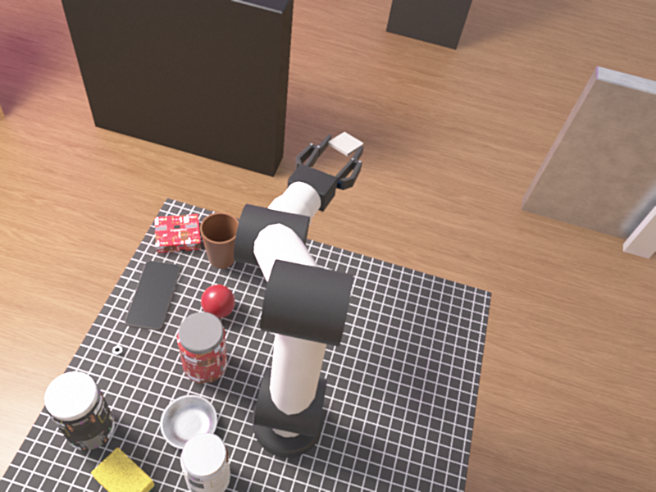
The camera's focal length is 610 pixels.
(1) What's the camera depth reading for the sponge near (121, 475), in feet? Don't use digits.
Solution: three feet
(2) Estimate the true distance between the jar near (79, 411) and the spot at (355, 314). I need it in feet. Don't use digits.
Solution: two feet
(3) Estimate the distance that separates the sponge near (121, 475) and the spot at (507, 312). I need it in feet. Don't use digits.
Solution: five feet
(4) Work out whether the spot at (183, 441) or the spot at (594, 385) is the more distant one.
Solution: the spot at (594, 385)
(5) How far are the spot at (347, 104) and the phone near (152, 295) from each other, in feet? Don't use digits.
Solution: six feet
